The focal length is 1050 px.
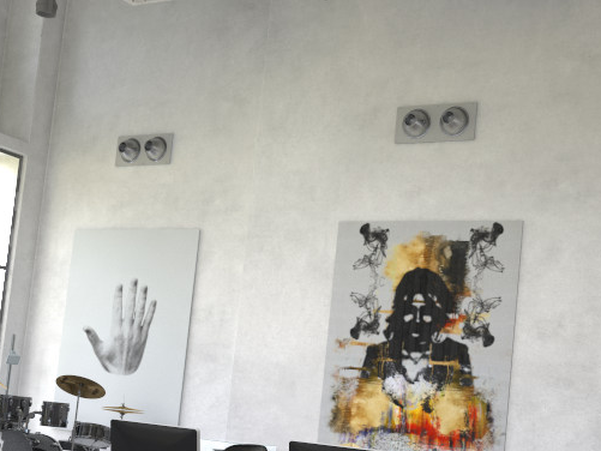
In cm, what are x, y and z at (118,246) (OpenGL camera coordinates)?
(-269, -31, -1549)

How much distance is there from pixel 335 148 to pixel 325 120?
409 millimetres

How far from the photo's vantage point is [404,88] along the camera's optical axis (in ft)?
43.1

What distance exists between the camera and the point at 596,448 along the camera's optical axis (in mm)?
11085

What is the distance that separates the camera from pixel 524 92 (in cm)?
1234

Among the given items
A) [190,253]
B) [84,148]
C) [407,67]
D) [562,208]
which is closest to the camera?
[562,208]

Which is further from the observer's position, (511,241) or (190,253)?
(190,253)

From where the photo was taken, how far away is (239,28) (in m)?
15.2

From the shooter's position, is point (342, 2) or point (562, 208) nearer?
point (562, 208)

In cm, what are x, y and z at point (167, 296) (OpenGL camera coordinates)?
(-189, -101, -1485)

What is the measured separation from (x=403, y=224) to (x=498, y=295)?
4.91ft

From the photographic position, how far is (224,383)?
46.3 feet

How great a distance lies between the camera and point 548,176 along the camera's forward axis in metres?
12.0

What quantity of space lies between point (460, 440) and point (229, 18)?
702 centimetres

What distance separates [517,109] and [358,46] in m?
2.37

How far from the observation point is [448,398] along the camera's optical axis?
1199cm

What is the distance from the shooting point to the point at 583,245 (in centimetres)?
1162

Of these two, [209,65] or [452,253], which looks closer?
[452,253]

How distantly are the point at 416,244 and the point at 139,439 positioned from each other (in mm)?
6534

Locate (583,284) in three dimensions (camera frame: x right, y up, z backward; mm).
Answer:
(3074, -653, -11524)

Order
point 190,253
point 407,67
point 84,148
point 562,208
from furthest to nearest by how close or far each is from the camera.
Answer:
point 84,148
point 190,253
point 407,67
point 562,208

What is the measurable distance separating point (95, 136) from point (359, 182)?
196 inches

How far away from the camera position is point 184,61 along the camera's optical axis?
51.2ft
